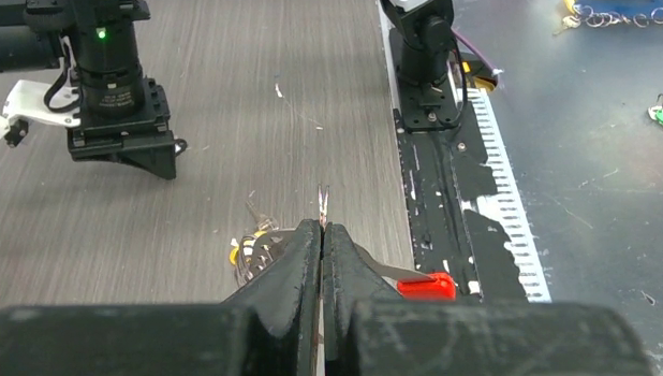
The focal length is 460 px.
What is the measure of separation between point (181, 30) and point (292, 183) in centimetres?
34.9

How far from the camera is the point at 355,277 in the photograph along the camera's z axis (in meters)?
0.096

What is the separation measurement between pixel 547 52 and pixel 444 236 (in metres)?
0.349

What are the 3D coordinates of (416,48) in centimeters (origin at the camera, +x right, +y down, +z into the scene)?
(10.3, -16.8, 55.6)

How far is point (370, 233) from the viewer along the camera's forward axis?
1.661ft

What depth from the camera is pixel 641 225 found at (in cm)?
49.9

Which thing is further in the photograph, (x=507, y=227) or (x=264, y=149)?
(x=264, y=149)

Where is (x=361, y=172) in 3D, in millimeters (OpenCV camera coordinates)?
(35, -19, 554)

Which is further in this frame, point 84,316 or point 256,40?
point 256,40

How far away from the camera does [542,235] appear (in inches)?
19.54

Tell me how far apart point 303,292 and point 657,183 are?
58.0cm

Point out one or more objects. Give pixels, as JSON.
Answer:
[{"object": "red tag", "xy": [427, 288]}, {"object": "thin silver keyring", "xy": [323, 204]}]

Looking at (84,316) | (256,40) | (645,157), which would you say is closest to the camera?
(84,316)

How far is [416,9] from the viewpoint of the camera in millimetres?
498

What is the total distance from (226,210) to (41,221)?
21.4cm

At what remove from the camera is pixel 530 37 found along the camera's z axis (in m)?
0.678

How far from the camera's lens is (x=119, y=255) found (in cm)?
50.0

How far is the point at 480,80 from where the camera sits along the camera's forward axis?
2.067 ft
